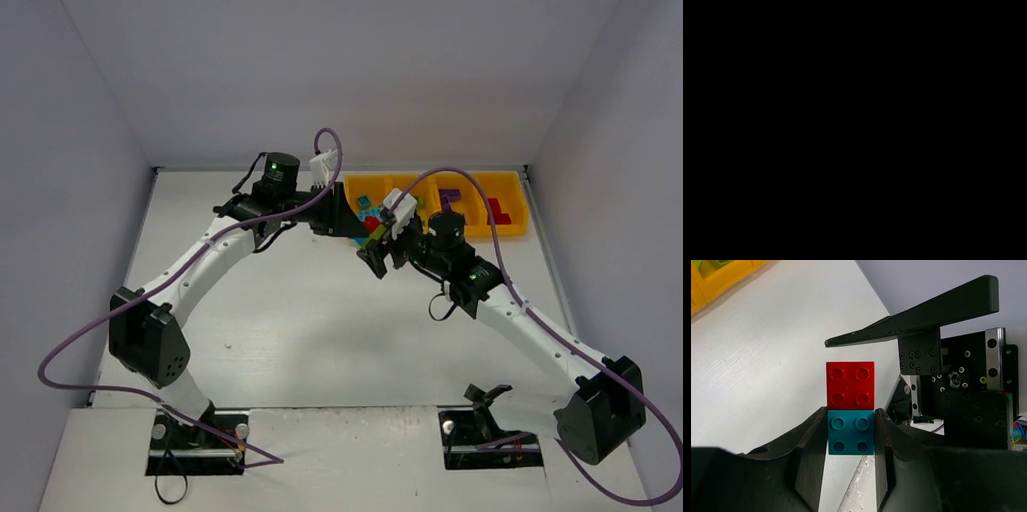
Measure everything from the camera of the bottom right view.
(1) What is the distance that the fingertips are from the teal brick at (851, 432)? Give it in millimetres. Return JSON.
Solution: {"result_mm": 20}
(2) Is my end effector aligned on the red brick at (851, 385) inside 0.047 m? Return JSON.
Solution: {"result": true}
